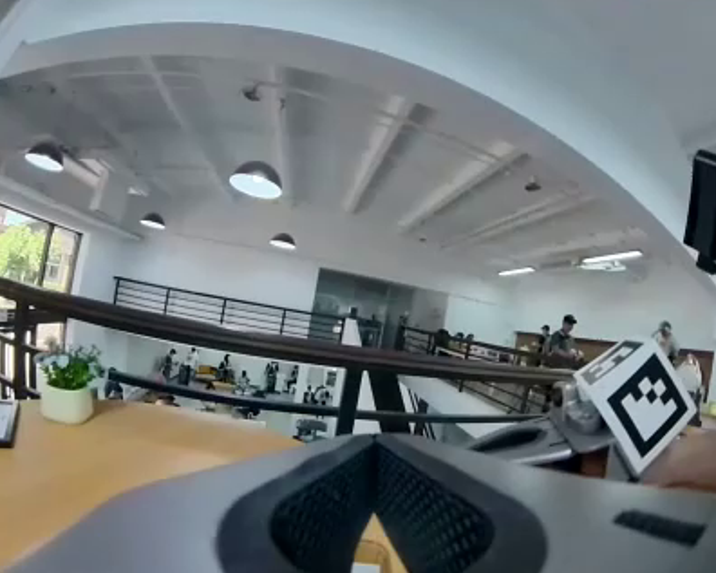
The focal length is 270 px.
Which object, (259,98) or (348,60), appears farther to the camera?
(259,98)

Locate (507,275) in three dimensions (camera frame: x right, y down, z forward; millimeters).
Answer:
(2962, -243, 5018)

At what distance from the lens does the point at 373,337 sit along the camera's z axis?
4.945m

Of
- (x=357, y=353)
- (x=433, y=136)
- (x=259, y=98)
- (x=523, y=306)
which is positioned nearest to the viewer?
(x=357, y=353)

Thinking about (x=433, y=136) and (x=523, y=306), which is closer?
(x=433, y=136)

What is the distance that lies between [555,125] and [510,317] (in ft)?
16.353

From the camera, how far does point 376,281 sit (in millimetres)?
4934

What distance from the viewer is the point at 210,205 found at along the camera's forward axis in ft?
13.769

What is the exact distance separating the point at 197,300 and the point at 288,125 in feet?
10.216

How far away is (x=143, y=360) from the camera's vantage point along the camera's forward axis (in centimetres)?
467.5

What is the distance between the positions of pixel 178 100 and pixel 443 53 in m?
2.532

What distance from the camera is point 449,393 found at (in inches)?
120.79

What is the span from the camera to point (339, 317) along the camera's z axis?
15.060 feet

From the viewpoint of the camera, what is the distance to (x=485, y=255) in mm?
4904

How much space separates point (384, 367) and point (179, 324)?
18.58 inches

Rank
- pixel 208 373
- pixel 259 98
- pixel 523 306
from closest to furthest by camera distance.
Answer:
pixel 259 98
pixel 523 306
pixel 208 373

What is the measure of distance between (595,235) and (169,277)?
6446 mm

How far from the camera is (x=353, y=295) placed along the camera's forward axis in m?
4.836

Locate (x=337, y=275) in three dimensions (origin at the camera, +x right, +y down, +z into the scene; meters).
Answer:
(-0.366, -0.193, 4.778)

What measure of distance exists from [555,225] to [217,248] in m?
5.078

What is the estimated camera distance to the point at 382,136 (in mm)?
2581

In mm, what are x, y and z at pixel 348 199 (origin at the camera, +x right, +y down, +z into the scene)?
(-158, -1350, 4159)
